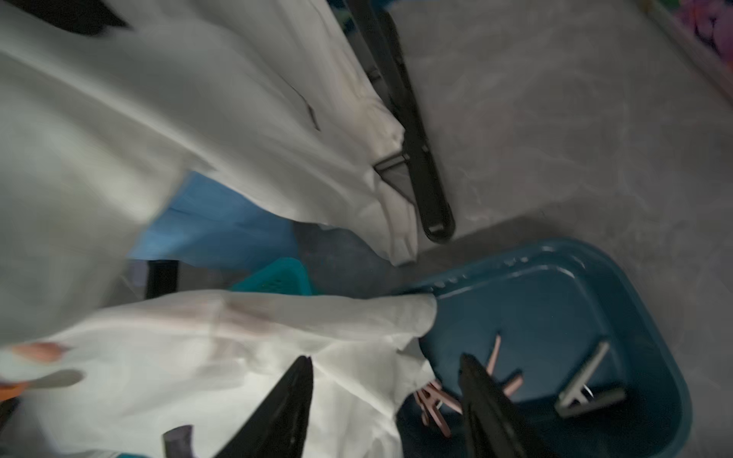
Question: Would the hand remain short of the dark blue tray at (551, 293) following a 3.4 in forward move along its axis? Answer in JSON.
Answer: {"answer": true}

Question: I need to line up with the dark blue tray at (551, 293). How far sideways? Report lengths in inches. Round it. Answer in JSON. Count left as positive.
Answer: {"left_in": -7}

